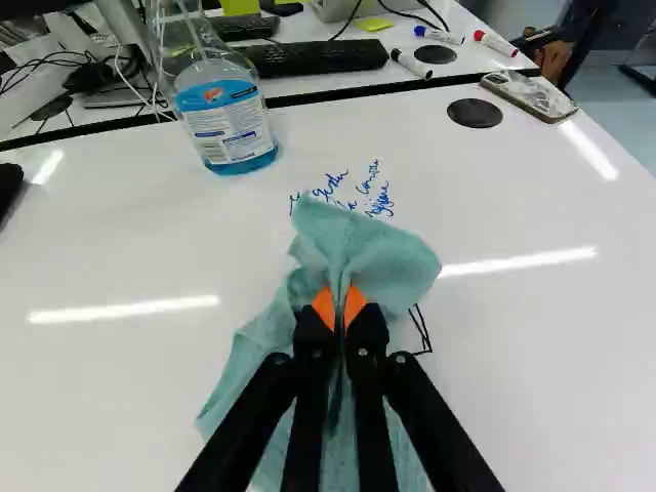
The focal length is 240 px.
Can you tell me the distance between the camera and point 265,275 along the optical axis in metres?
0.276

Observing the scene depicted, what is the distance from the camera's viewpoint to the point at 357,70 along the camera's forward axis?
0.499 meters

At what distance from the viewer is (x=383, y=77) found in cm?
48.7

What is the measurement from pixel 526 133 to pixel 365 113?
26.2 cm

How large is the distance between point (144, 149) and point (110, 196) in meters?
0.107

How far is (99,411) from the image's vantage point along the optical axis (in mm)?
211

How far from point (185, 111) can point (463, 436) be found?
1.238ft

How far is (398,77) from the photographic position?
485 millimetres

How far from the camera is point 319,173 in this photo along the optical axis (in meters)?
0.359

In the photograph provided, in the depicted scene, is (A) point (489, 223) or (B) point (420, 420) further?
(A) point (489, 223)

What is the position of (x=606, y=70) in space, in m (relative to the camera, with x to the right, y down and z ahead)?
(2.262, -1.552, 1.938)

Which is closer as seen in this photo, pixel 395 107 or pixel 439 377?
pixel 439 377

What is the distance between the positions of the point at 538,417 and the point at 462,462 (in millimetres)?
181

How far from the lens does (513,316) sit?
0.241 meters

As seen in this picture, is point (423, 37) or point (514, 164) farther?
point (423, 37)

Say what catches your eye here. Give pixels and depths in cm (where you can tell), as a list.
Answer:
- green towel (360, 252)
- keyboard (313, 58): 48.6 cm

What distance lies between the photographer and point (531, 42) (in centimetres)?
72.2

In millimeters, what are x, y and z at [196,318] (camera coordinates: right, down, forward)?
(-147, 66, 253)
